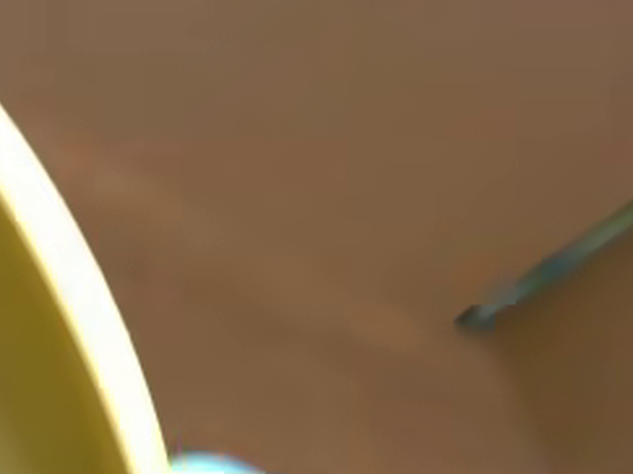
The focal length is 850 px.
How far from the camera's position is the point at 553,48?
724 mm

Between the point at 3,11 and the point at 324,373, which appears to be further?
the point at 324,373

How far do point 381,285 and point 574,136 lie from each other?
0.739ft

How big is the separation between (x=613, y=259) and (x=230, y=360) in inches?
18.72

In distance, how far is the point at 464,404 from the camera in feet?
2.72

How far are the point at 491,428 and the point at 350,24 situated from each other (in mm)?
413

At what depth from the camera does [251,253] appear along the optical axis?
0.71 m

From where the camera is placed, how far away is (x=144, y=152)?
66.3 centimetres

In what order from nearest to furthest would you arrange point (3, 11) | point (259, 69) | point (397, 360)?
point (3, 11) → point (259, 69) → point (397, 360)

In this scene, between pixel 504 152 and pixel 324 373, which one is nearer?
pixel 324 373

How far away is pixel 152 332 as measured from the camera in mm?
540

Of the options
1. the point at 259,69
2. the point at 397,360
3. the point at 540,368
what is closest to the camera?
the point at 259,69

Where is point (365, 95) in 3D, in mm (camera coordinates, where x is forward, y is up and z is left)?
(697, 113, -36)

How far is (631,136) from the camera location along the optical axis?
2.717ft

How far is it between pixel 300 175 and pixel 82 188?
8.33 inches

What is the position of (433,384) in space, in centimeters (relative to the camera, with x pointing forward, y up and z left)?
(80.7, -13.7, -10.5)

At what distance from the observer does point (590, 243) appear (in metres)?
0.92

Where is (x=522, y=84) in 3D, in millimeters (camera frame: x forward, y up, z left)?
(742, 125, -165)

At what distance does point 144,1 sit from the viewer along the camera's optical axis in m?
0.57

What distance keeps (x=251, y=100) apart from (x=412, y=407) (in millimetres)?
296

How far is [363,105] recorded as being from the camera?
70.3cm

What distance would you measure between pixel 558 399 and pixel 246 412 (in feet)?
1.43

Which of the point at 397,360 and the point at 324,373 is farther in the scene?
the point at 397,360
